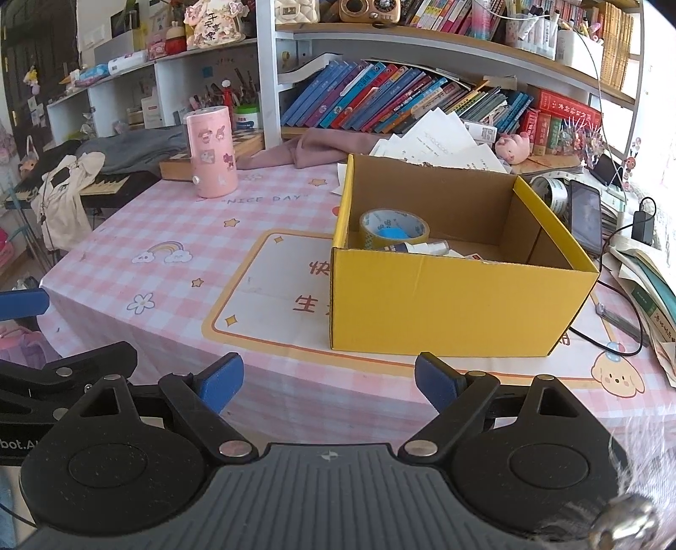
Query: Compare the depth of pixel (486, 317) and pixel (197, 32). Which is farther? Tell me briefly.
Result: In this photo, of pixel (486, 317) and pixel (197, 32), the more distant one is pixel (197, 32).
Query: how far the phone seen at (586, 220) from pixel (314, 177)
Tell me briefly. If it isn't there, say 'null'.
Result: Pixel (314, 177) lies at a distance from the phone seen at (586, 220) of about 54.3 centimeters.
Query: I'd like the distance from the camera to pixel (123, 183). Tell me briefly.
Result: Looking through the camera, pixel (123, 183) is about 61.3 centimeters away.
